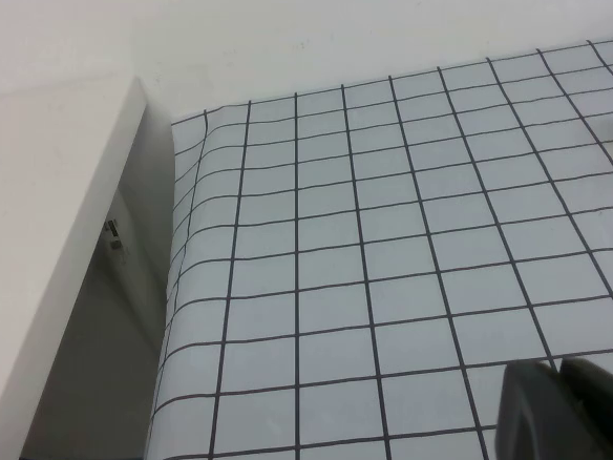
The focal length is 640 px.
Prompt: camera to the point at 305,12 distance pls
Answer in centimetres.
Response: Its depth is about 66.4 centimetres.

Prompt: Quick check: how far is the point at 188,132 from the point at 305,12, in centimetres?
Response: Just about 17.9 centimetres.

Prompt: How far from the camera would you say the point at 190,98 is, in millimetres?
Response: It's 722 millimetres away.

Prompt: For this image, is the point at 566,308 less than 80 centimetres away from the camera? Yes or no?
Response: Yes.

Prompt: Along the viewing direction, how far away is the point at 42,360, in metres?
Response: Approximately 0.439 metres.

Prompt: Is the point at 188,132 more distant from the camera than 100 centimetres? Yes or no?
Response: No.

